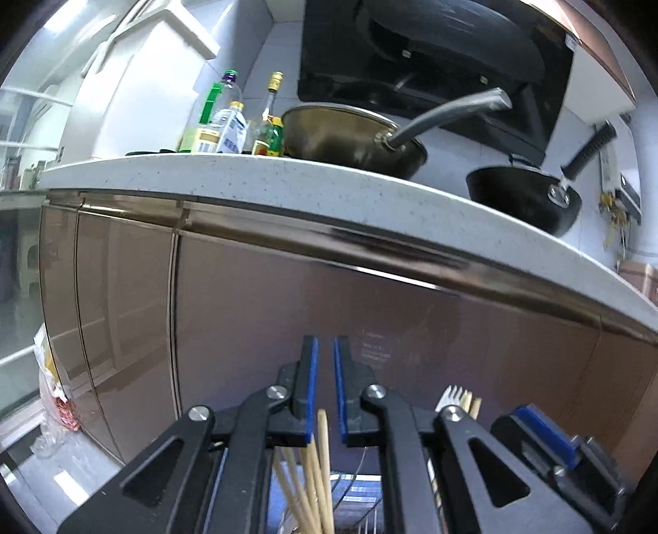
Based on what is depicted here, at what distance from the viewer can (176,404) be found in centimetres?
27.3

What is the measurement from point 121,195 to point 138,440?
17.88 inches

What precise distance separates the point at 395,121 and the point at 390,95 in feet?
0.325

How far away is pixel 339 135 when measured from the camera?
15.67 inches

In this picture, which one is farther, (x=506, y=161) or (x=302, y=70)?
(x=506, y=161)

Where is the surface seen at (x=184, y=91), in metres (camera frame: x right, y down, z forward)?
(-0.304, -0.398, 0.369)

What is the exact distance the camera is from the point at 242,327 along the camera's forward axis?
9.31 inches

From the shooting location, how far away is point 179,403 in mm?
271

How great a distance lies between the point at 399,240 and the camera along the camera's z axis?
0.204 meters

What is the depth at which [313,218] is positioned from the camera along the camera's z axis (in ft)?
0.683

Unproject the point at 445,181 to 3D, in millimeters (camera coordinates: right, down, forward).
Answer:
(386, -309, 712)

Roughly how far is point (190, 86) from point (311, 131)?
323mm

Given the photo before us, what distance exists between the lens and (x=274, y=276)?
224 mm

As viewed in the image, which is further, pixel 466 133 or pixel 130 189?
pixel 466 133

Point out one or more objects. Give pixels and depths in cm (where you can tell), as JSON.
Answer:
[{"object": "plastic bag", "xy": [53, 394]}, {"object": "wire holder", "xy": [358, 489]}, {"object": "black pan", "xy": [521, 193], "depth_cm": 37.2}, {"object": "wok", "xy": [349, 136], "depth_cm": 39.3}, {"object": "speckled white counter", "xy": [329, 184], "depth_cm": 19.7}, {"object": "wooden chopstick", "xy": [324, 436]}]

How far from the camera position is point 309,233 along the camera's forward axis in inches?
8.37

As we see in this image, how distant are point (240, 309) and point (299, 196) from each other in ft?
0.393

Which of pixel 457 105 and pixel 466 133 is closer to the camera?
pixel 457 105
